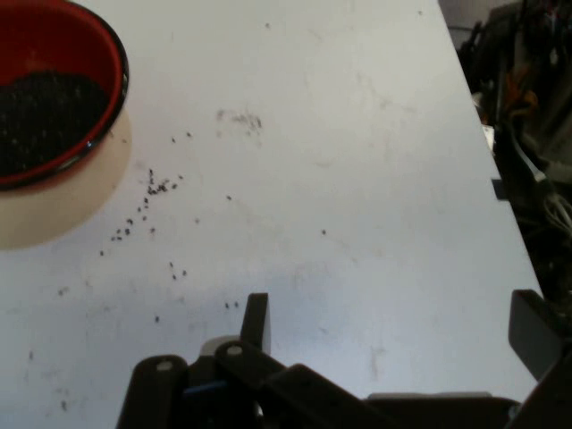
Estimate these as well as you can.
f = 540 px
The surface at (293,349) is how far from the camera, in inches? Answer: It's roughly 13.1 inches from the lens.
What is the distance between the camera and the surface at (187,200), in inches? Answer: 14.8 inches, roughly.
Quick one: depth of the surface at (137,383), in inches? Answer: Close to 4.6 inches.
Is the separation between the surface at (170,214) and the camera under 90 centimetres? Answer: Yes
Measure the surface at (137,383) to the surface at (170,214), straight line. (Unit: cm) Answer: 26.1 centimetres or so.
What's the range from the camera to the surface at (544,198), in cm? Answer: Roughly 77.3 centimetres.
